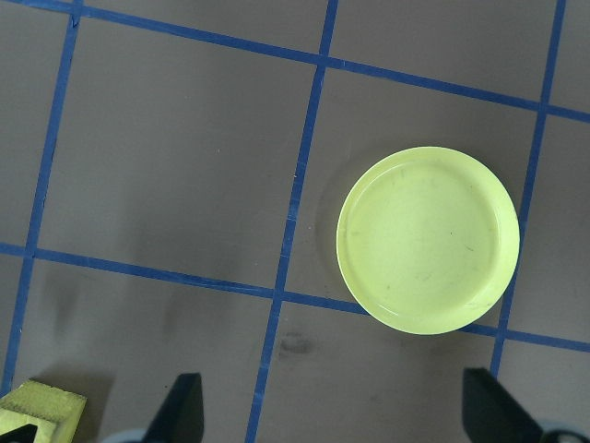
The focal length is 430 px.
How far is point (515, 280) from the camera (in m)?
0.443
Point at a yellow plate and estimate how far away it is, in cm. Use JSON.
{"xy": [427, 235], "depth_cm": 43.1}
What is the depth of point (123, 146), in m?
0.412
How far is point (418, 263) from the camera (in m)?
0.431
